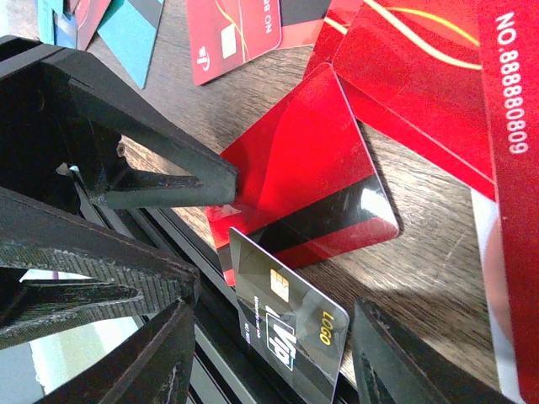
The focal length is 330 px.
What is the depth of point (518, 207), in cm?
6.5
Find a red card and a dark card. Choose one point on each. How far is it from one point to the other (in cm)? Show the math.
Red card: pixel (312, 202), depth ≈ 10.5 cm
Dark card: pixel (295, 326), depth ≈ 11.6 cm
Offset across the image ≈ 4.4 cm
Depth offset = 11.6 - 10.5 = 1.1 cm
Distance = √(offset across the image² + depth offset²) = √(4.4² + 1.1²) = 4.5 cm
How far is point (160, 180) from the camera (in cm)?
13.9
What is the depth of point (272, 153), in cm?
11.6
